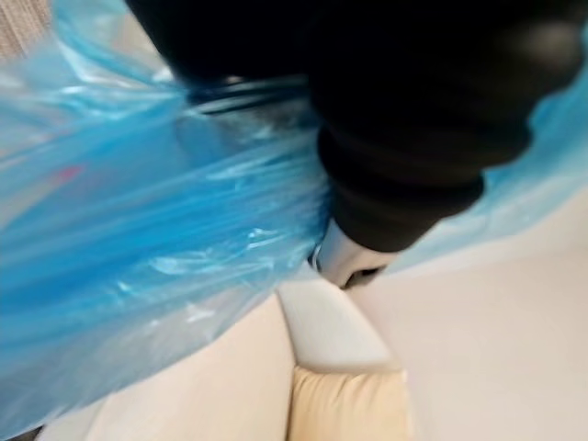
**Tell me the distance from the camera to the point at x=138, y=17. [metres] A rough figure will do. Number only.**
0.09

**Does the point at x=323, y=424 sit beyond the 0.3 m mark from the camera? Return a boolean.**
true

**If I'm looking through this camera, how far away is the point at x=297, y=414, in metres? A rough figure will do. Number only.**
0.68

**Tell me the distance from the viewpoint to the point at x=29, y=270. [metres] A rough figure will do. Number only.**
0.09

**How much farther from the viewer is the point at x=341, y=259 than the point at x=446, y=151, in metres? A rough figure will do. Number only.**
0.05

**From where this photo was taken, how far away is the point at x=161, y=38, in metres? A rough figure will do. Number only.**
0.09

